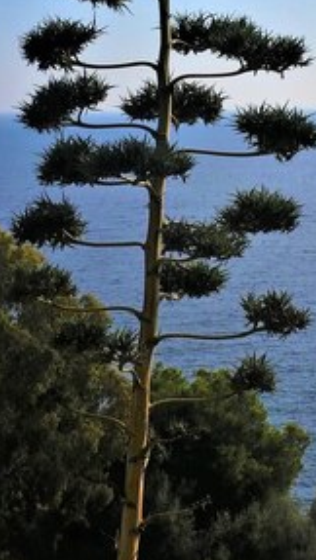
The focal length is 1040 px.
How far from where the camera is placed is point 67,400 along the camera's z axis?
25137 millimetres

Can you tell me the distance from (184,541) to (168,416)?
3190mm

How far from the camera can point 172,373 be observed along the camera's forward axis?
28.9 metres

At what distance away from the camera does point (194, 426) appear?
27.3m

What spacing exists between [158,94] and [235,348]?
4358 cm

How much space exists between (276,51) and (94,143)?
1.73 metres

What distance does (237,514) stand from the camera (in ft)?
91.2

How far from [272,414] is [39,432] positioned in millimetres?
19837

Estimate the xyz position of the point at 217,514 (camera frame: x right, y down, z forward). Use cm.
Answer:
(151, 585, 2702)

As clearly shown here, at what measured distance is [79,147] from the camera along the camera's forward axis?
8.73 metres

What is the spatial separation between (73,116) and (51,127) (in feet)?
0.70

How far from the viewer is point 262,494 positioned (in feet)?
93.1

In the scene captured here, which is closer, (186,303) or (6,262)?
(6,262)

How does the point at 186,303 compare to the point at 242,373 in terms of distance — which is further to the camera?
the point at 186,303

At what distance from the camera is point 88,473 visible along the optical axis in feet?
84.4

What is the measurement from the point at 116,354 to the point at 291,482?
67.9ft

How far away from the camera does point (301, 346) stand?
54293mm

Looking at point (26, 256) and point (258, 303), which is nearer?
point (258, 303)

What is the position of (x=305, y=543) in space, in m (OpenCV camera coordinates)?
(3.66, 6.47, 26.54)

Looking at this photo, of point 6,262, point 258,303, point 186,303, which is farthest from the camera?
point 186,303

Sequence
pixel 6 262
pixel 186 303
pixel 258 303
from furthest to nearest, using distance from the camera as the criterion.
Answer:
1. pixel 186 303
2. pixel 6 262
3. pixel 258 303

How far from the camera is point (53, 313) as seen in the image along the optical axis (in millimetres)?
24286

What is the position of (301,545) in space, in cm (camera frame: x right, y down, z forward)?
(357, 654, 2662)
